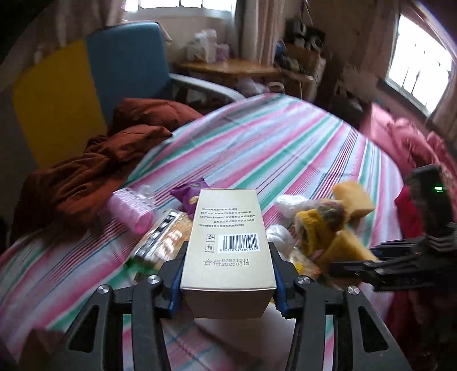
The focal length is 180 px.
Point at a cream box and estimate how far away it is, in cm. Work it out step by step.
Position in the image: (228, 243)
Endpoints: (186, 253), (270, 254)
Apparent size = sqrt((270 - 186)^2 + (254 - 253)^2) = 84 px
Real size ≈ 4.7 cm
Distance from the camera = focal length * real size / apparent size = 180 * 4.7 / 84 = 10.1 cm
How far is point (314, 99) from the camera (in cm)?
189.9
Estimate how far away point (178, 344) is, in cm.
13.6
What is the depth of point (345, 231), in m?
0.171
